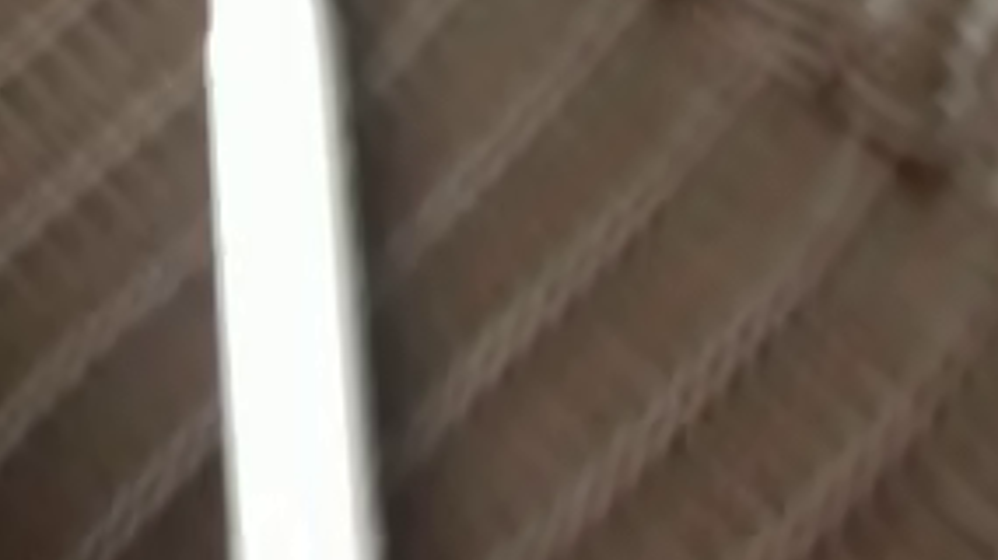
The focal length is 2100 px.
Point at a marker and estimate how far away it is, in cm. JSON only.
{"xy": [288, 278], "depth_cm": 27.6}
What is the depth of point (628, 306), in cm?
28.3
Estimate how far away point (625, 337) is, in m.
0.282
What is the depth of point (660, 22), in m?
0.298
